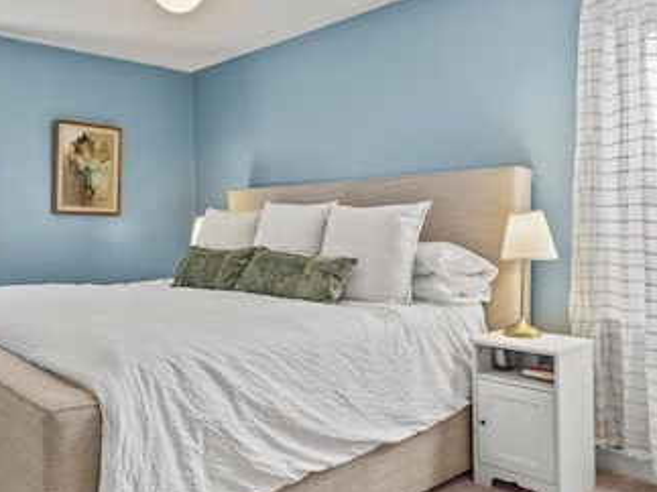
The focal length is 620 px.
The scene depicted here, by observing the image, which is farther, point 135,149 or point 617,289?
point 135,149

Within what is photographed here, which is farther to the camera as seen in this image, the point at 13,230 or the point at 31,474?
the point at 13,230

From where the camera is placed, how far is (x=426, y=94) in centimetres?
374

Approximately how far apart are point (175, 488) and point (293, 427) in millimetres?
508

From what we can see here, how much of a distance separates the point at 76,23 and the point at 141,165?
137 centimetres

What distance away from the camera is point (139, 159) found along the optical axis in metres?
4.99

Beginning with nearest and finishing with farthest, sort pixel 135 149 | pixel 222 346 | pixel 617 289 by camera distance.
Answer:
pixel 222 346 < pixel 617 289 < pixel 135 149

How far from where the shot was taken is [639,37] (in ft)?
9.39

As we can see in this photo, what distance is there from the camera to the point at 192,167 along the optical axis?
541 centimetres

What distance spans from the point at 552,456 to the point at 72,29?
12.5 feet

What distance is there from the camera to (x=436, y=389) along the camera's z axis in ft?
9.04

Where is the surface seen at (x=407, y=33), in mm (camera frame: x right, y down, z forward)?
(458, -1289, 3805)

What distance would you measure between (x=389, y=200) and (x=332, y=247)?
1.95 feet

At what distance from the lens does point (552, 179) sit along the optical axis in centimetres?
326

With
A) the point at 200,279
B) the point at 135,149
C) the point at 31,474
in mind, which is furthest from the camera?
the point at 135,149

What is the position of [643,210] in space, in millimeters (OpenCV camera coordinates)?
(1313, -159, 2861)

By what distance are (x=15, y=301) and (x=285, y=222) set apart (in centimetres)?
158

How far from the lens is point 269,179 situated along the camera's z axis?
4727 mm

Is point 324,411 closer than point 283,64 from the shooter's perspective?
Yes

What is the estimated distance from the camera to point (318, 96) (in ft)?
14.3

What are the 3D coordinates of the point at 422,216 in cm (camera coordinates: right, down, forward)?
(46, -16, 332)

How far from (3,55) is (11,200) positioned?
1043 mm

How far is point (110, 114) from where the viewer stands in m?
4.77
